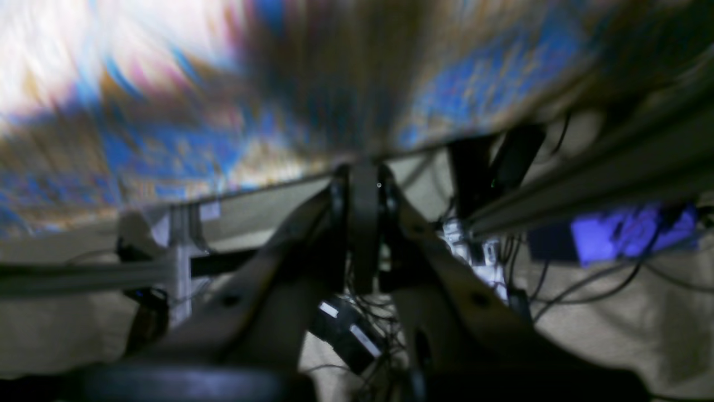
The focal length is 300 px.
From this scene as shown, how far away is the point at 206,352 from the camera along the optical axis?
0.169 ft

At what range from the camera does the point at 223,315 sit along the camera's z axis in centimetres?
5.9

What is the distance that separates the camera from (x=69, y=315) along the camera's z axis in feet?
2.466

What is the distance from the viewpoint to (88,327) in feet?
2.465

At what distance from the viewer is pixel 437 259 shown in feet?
0.251

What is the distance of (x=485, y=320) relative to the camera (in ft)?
0.197

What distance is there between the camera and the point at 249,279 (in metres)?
0.068

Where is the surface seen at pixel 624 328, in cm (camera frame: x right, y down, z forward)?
(55.4, 26.3, 63.4)

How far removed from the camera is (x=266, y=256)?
0.076 m

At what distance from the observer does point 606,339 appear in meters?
0.640
